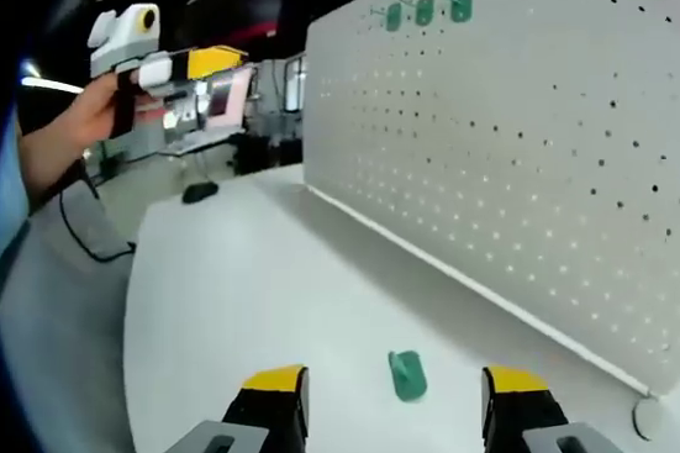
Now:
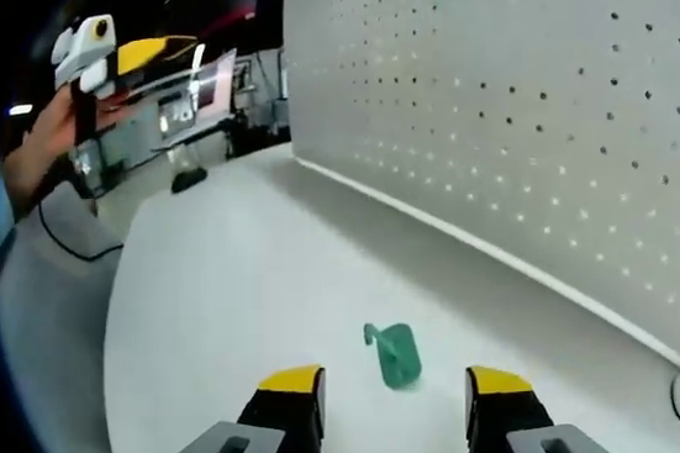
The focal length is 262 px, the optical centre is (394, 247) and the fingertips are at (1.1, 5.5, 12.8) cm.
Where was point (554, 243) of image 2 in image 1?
[544, 272]
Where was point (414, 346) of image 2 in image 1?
[421, 369]
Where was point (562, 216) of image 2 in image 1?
[552, 248]
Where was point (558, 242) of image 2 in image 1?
[548, 269]
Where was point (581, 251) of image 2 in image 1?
[569, 276]
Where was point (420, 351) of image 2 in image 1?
[425, 374]
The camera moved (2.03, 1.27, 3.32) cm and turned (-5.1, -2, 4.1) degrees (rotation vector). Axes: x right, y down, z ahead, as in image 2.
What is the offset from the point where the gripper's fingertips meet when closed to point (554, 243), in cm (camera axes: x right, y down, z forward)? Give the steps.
Same point in image 1: (544, 272)
Lens distortion: too large to triangulate
Depth by eye ≈ 18.6 cm
Right of the camera ≈ 13.1 cm
Down from the camera ≈ -0.3 cm
From the fingertips = (right, down, depth) − fingertips = (13.1, -0.3, 18.6) − (1.1, 5.5, 12.8) = (12.0, -5.8, 5.8) cm
Would the fingertips close on that exact spot? no
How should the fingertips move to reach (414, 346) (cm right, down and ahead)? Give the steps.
Same point in image 1: (421, 369)
Lens distortion: too large to triangulate
Depth by eye ≈ 15.1 cm
Right of the camera ≈ 1.2 cm
Down from the camera ≈ 6.0 cm
From the fingertips = (right, down, depth) − fingertips = (1.2, 6.0, 15.1) − (1.1, 5.5, 12.8) = (0.1, 0.5, 2.3) cm
Would the fingertips close on that exact spot? no
